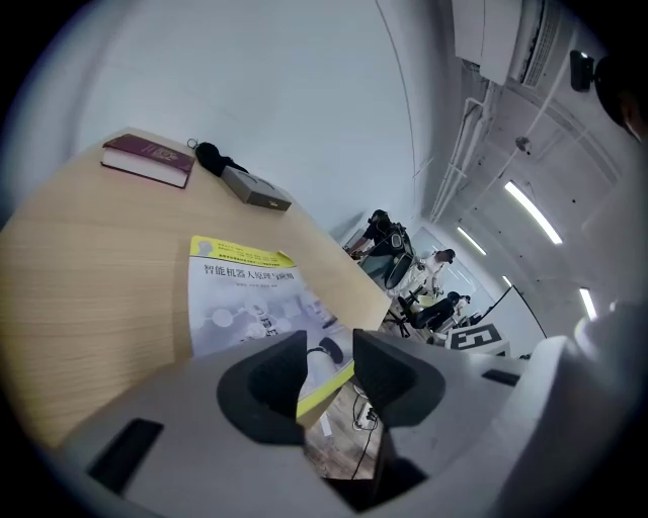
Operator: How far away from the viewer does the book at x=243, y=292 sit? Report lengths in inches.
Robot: 7.3
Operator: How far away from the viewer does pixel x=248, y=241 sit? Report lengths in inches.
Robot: 11.8
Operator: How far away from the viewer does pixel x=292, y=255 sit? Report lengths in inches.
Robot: 15.3
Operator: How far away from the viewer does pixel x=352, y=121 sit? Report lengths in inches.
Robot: 35.8
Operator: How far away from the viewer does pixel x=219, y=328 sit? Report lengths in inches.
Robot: 5.1
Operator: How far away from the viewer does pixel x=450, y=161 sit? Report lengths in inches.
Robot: 77.2
